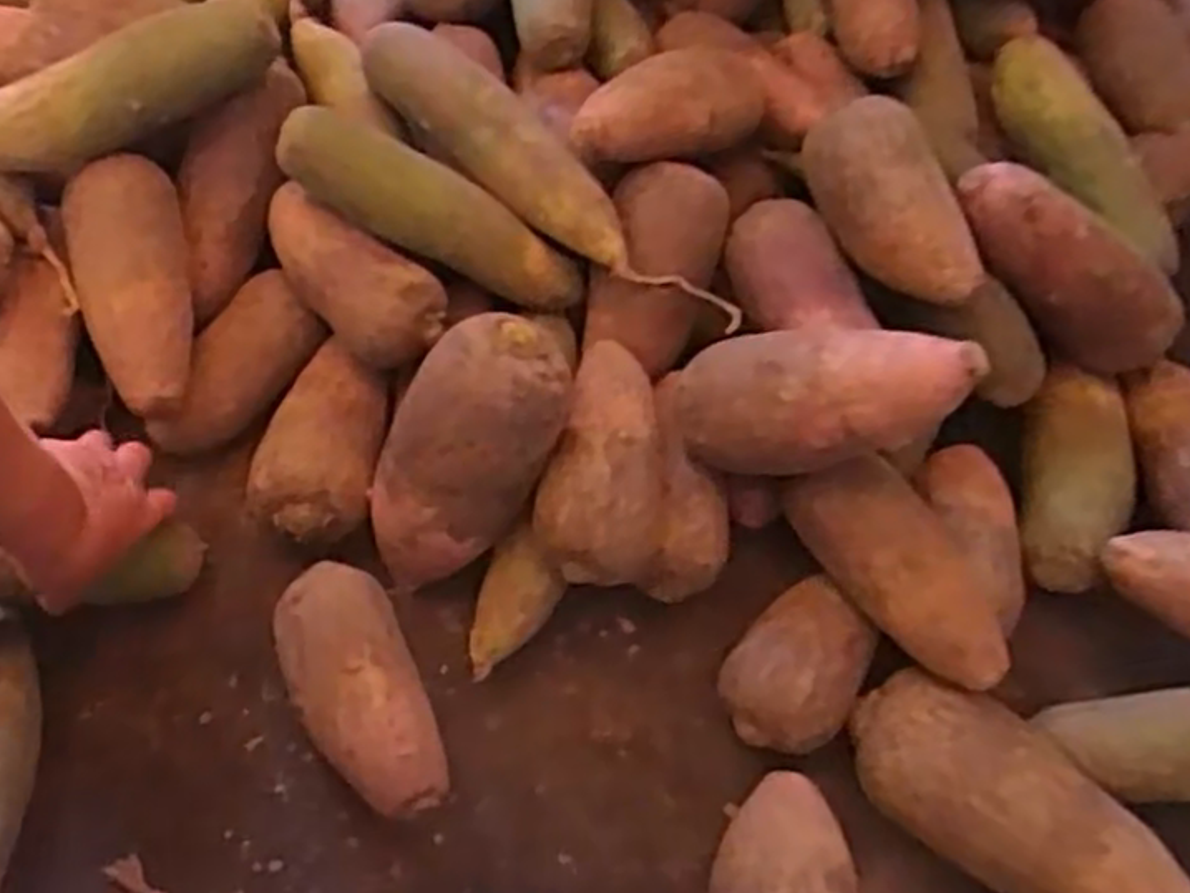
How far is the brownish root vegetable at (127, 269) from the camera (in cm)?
69.6
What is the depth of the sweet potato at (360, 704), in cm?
63.8
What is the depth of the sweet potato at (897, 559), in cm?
63.2
